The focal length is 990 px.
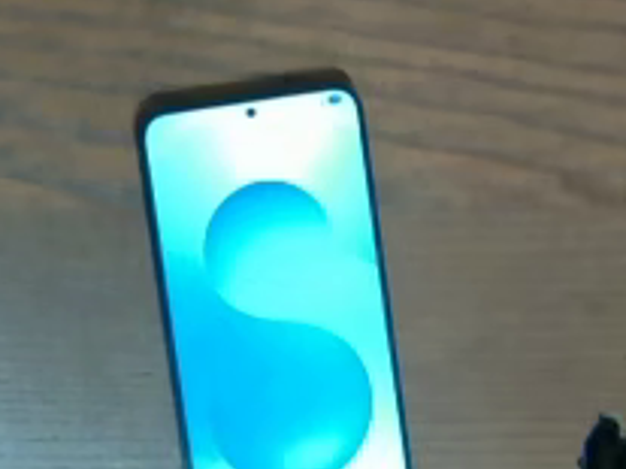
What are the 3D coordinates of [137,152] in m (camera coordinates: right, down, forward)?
(-0.058, -0.027, 0.315)

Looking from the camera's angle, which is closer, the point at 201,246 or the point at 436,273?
the point at 201,246

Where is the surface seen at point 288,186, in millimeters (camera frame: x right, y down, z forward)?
(-9, -16, 323)

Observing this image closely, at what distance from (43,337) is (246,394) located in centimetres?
6.8

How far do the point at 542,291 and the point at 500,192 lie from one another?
3.9cm

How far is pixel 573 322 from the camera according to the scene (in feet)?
1.216

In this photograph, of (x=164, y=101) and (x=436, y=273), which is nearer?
(x=164, y=101)

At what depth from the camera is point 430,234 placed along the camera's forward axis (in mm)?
351

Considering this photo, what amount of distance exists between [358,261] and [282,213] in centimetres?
3.0

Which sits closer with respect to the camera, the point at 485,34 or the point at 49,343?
the point at 49,343

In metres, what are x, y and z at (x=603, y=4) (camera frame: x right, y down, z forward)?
(0.101, -0.082, 0.364)

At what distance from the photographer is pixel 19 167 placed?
30.4 centimetres

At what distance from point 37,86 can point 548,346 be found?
200 mm

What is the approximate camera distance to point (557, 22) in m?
0.359

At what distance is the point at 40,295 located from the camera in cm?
31.0

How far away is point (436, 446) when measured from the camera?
35.9 centimetres

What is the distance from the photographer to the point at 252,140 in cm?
31.8

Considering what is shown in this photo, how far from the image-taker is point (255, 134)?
0.318 metres

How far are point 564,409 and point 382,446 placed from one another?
72 millimetres

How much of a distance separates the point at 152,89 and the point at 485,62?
11.7 cm

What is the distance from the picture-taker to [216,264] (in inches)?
12.55
